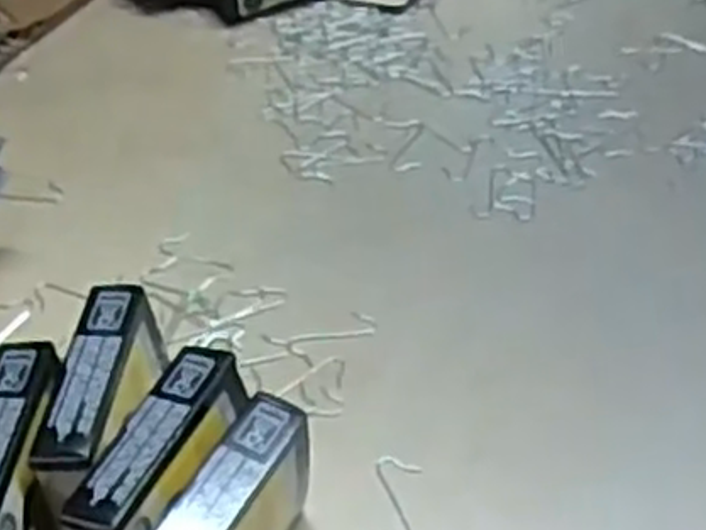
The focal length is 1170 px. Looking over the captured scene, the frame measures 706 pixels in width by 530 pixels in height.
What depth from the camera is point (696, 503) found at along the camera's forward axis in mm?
395

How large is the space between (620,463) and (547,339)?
0.210 feet

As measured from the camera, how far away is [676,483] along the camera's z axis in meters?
0.402

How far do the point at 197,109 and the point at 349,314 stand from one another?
15.9 centimetres

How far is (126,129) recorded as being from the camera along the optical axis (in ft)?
1.860

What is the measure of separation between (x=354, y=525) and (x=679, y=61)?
0.315m

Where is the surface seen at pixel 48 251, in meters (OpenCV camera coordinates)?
(-0.130, -0.006, 0.508)

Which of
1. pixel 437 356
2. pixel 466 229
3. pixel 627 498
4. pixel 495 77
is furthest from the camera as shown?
pixel 495 77

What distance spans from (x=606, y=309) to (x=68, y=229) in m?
0.234

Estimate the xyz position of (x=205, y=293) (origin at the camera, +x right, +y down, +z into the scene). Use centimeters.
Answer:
(-5.9, 1.2, 47.8)

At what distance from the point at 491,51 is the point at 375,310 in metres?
0.189

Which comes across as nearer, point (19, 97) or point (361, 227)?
point (361, 227)

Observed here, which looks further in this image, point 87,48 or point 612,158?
point 87,48

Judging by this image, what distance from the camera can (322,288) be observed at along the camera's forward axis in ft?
1.577

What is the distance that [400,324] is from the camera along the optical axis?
1.527 ft

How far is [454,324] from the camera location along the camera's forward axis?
0.465m

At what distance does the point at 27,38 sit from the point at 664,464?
0.388 meters

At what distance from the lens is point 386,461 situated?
0.417 m

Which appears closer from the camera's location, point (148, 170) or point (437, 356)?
point (437, 356)

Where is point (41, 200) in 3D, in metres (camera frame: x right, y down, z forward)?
(-0.138, -0.028, 0.527)

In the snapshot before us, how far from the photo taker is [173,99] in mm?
580

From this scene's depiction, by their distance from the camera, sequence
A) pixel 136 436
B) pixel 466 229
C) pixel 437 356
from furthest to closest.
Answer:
pixel 466 229
pixel 437 356
pixel 136 436

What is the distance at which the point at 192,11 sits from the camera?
627mm
